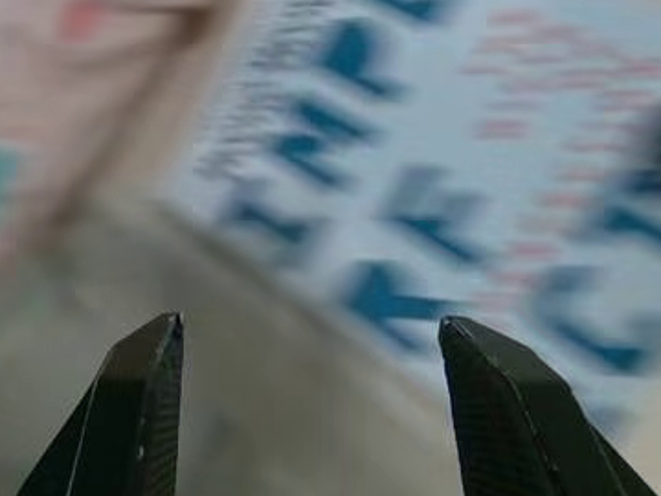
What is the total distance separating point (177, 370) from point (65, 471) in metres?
0.033

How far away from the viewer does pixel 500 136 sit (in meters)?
0.263

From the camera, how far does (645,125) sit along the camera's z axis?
0.793 ft

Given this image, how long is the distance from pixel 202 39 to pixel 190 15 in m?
0.019

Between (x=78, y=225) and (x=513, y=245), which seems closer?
(x=513, y=245)

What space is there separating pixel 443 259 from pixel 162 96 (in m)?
0.151

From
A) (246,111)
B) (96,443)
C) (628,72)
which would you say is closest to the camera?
(96,443)

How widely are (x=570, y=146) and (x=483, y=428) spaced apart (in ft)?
0.576

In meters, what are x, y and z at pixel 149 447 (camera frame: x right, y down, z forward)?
(-0.019, 0.021, 0.079)

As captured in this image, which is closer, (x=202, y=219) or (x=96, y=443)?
(x=96, y=443)

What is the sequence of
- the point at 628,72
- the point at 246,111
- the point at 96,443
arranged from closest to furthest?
1. the point at 96,443
2. the point at 628,72
3. the point at 246,111

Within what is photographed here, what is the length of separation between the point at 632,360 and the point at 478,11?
0.128 m

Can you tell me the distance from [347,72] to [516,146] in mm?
71

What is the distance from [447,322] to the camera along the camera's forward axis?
11.4 cm

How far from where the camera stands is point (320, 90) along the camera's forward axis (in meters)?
0.293

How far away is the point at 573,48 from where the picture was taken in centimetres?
25.4

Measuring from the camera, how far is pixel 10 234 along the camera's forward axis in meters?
0.287

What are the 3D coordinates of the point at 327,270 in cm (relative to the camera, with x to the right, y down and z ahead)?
(-0.2, 0.9, 28.3)

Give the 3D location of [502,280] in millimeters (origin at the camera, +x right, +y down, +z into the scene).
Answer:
(56, 11, 256)

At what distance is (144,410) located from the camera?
82mm

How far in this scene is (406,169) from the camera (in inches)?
10.86

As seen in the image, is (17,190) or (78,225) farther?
(78,225)

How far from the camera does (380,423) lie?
278mm
